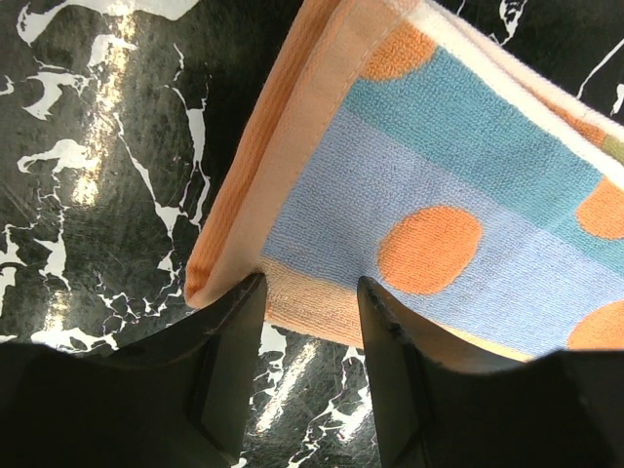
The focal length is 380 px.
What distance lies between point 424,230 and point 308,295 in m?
0.051

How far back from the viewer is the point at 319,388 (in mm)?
194

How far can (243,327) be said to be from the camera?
0.114 meters

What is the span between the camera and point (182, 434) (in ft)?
0.214

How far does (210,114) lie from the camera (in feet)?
0.382

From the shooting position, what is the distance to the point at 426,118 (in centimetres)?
12.2

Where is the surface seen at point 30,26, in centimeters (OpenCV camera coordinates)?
(-7.3, -5.4, 9.7)

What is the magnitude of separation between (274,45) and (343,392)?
167 mm

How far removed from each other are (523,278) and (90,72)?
18.1cm

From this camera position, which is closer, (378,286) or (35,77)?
(35,77)

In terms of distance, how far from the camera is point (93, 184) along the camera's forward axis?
0.120 m

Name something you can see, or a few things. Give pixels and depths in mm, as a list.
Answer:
- marbled table (98, 146): 115 mm

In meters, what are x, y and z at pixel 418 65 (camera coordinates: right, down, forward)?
(0.031, -0.051, 0.112)

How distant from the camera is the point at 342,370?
0.191m

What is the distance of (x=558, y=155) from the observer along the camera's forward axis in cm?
13.9

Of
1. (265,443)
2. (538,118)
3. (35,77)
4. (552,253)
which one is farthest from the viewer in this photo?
(265,443)

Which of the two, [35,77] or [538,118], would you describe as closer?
[35,77]

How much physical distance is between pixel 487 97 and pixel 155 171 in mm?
110
